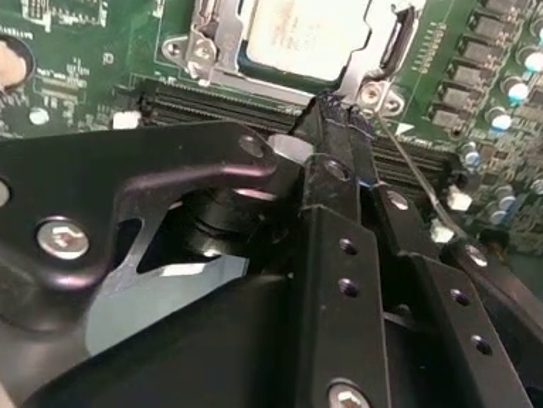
Query: Let me check the distance from the cpu seen at <302, 17> to the surface at <125, 148>. Report lengths in cm.
Result: 13.4cm
Query: Let me check the distance from the surface at <262, 374> to the surface at <323, 132>. Report lengths in cm.
Result: 7.8cm
Query: Let me check the distance from the surface at <355, 335> to the surface at <265, 71>. Report lengths in cm.
Result: 16.6cm
Query: Let me check the distance from the surface at <468, 159> to the surface at <447, 46>. Report lengths in cm.
Result: 5.2cm
